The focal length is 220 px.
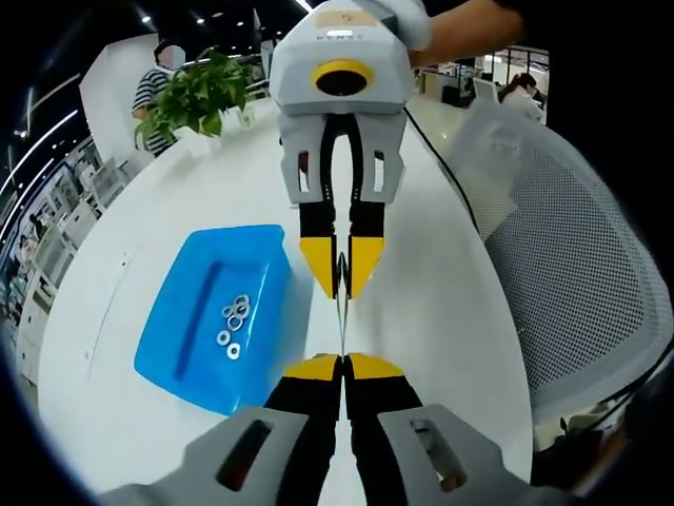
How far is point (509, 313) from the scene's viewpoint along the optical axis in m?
0.172

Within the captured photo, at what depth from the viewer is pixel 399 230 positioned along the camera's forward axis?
260 mm

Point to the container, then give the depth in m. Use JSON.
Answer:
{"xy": [201, 317], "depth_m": 0.198}

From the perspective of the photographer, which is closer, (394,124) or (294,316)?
(394,124)

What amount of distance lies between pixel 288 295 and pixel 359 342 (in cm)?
8.4

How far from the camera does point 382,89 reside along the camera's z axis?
3.36 inches

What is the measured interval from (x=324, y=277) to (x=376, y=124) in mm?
106

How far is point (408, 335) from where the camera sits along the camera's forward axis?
0.176 metres

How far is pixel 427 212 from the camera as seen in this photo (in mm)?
279

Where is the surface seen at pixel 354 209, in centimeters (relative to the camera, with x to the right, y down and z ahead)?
(0.8, -2.8, 13.7)

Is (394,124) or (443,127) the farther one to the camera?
(443,127)

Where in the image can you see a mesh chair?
(569, 274)

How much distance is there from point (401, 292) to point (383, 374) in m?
0.129

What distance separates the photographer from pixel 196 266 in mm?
215

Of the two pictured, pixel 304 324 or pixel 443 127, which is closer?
pixel 304 324

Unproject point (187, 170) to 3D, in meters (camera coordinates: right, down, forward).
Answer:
(-0.454, -0.248, 0.508)

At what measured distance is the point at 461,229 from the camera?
25.3 cm

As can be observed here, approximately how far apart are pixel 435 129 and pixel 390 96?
3.325m

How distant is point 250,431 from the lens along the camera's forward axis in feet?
0.144
